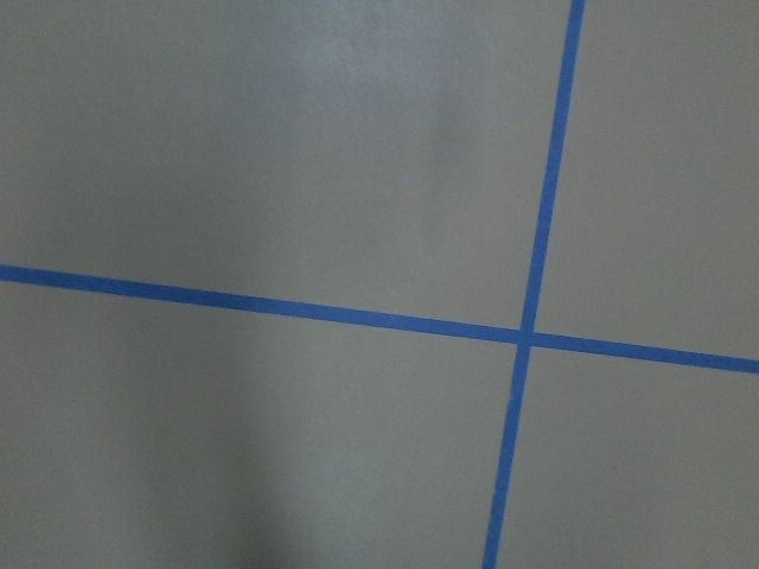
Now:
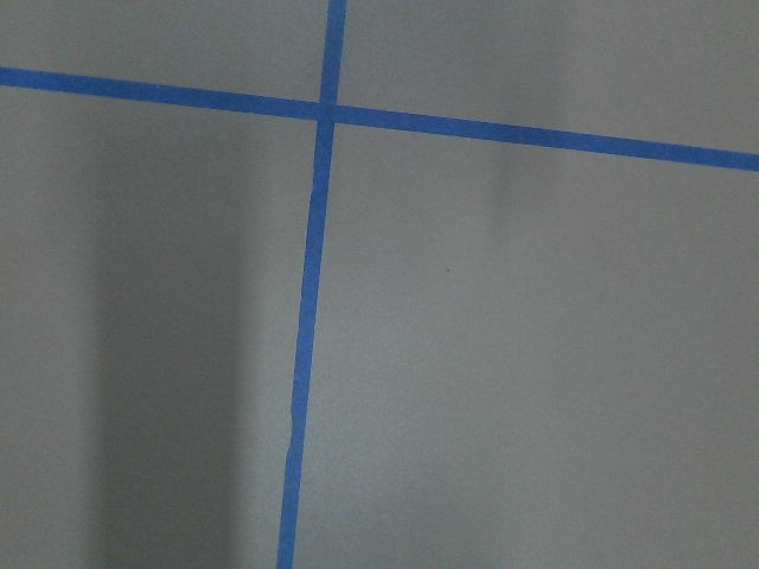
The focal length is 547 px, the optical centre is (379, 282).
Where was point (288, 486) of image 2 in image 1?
out of view
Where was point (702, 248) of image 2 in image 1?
out of view
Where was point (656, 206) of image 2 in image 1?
[745, 403]
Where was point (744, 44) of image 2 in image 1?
out of view
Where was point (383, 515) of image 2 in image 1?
out of view
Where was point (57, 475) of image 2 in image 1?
out of view
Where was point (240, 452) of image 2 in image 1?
out of view
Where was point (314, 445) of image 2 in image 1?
out of view
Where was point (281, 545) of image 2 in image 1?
out of view
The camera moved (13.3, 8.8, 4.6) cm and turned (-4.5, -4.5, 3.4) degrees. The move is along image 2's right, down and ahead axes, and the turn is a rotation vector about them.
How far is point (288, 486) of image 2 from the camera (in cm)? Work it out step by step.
Same point in image 1: out of view, so can't triangulate
Estimated depth ≈ 34.5 cm
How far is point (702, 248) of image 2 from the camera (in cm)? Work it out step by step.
Same point in image 1: out of view, so can't triangulate
Estimated depth ≈ 34.1 cm
